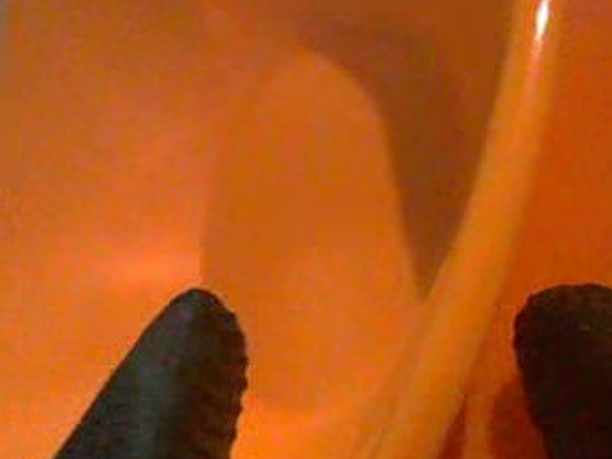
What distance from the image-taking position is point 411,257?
12.6 centimetres

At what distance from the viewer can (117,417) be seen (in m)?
0.072

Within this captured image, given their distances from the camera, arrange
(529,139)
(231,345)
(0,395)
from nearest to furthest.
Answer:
(529,139) → (231,345) → (0,395)

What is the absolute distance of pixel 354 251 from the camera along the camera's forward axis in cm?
13.8

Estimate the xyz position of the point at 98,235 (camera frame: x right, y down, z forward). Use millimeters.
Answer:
(-58, 2, 209)

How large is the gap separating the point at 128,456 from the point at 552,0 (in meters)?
0.055

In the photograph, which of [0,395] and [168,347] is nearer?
[168,347]

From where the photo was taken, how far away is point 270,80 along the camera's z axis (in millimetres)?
172

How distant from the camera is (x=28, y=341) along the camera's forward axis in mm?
209

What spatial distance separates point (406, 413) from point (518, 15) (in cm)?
3.6

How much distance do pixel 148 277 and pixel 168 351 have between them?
123mm

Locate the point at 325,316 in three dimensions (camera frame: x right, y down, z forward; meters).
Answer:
(0.004, 0.017, 0.140)

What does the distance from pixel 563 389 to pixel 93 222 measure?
0.155 metres

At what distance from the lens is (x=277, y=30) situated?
167 mm

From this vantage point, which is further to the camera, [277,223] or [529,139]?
[277,223]

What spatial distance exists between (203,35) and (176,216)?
46mm

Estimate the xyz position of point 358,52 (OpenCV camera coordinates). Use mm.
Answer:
(10, -34, 148)

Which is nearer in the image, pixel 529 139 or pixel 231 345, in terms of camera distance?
pixel 529 139

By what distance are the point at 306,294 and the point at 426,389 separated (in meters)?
0.083

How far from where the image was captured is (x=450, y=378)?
0.209 feet

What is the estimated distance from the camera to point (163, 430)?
0.070 meters

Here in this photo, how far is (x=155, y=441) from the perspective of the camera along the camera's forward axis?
0.068 meters

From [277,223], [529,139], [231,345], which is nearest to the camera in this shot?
[529,139]
